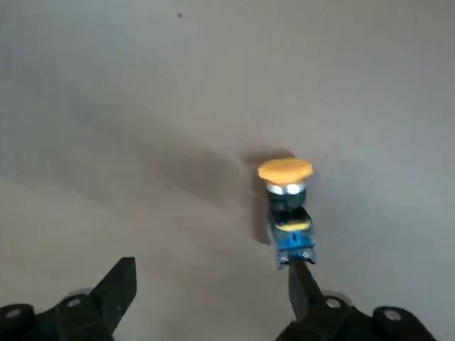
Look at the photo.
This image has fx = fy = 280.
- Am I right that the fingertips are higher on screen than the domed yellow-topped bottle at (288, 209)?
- no
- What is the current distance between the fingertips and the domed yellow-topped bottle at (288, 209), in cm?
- 7.7 centimeters
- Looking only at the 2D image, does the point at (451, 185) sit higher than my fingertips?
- yes
